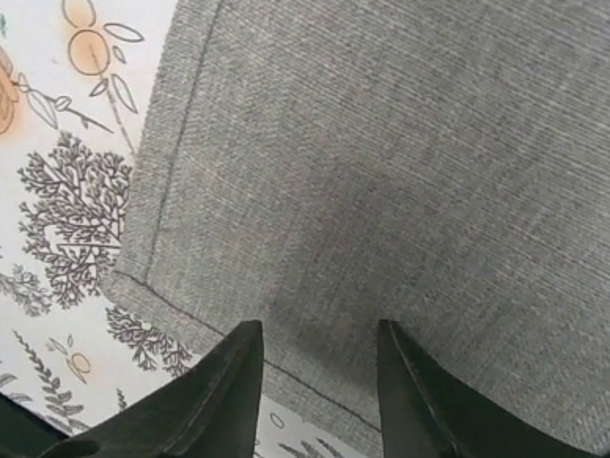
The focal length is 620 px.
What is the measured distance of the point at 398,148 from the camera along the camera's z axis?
0.438 feet

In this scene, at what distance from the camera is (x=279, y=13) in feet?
0.44

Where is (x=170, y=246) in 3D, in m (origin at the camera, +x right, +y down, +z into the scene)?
(-0.037, 0.005, 0.170)

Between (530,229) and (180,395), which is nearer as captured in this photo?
(180,395)

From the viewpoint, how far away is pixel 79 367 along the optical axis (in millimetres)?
206

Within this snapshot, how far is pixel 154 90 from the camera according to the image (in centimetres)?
15.3

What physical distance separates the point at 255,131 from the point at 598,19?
2.95 inches

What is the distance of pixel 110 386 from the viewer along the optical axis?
203 mm

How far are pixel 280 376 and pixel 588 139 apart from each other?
0.10m

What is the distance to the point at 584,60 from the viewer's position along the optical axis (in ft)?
0.37

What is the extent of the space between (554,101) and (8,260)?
168mm

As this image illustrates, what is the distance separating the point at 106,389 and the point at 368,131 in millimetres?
129

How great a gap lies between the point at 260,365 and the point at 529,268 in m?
0.06

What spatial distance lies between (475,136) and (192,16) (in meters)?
0.07

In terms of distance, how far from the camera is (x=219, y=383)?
0.333 feet

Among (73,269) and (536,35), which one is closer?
(536,35)

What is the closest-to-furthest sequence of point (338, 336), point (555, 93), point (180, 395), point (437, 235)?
point (180, 395) → point (555, 93) → point (437, 235) → point (338, 336)

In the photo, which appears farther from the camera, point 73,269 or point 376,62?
point 73,269

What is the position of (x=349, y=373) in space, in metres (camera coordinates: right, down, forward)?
(0.012, 0.038, 0.161)

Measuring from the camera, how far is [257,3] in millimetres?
135

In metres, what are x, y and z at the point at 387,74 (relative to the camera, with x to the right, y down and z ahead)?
(0.017, -0.032, 0.129)

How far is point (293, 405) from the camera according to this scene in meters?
0.17

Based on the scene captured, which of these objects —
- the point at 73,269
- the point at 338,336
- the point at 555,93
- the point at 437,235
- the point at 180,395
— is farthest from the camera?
the point at 73,269
